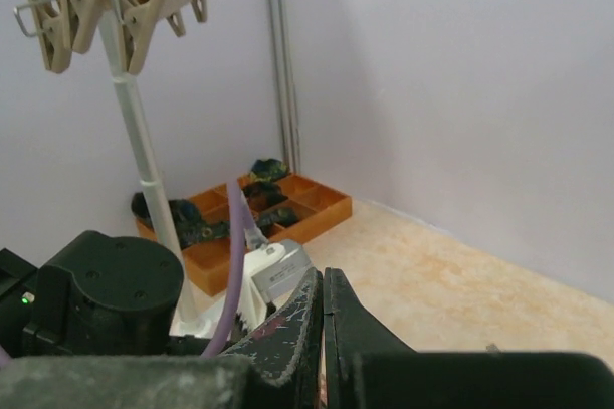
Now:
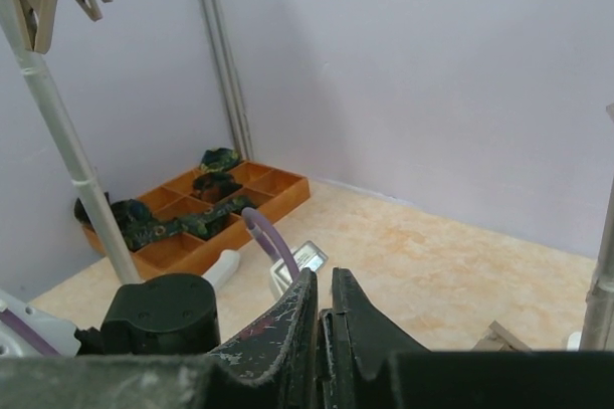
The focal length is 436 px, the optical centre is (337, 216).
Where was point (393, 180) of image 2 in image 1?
[435, 208]
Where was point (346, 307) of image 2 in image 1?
on the gripper
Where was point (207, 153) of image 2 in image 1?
[257, 162]
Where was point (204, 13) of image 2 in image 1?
[271, 31]
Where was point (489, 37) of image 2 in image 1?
[548, 81]
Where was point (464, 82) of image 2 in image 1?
[518, 122]
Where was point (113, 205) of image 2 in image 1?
[169, 204]
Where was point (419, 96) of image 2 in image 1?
[471, 130]
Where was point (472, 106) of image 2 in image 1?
[524, 145]
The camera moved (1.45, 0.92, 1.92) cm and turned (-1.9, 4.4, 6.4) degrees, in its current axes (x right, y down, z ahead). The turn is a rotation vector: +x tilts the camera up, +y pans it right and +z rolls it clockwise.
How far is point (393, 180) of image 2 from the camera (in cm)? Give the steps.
Match in image 1: (435, 208)
Lens distortion: small
Corrected for the turn = (435, 208) rotated by (1.9, -4.4, -6.4) degrees = (398, 185)
Disparity in x = 398 - 393 = 5 px, too small to triangulate
Depth by eye ~ 83.8 cm
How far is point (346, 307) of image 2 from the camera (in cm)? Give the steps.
Match in image 1: it moves with the camera, so can't triangulate
Depth by eye ~ 10.6 cm
